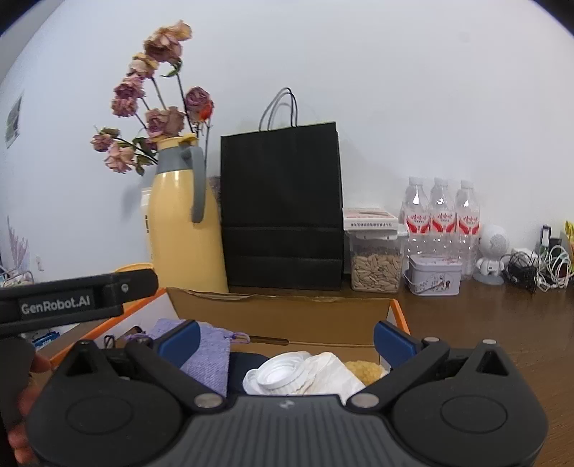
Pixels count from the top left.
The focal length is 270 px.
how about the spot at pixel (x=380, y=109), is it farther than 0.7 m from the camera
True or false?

False

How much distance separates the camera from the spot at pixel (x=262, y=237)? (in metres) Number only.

0.546

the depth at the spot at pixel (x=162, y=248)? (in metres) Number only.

0.437

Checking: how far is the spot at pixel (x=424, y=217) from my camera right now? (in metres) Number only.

0.511

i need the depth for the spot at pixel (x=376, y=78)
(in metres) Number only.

0.491

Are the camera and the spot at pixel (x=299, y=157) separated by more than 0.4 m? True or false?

True

